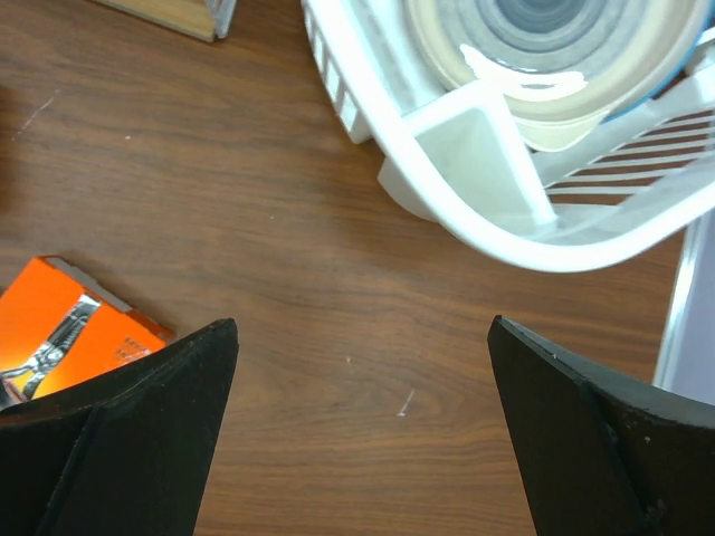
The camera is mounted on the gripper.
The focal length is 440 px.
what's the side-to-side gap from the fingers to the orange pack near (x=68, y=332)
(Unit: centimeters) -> 19.3 centimeters left
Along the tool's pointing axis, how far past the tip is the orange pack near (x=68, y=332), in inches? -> about 2.8 inches
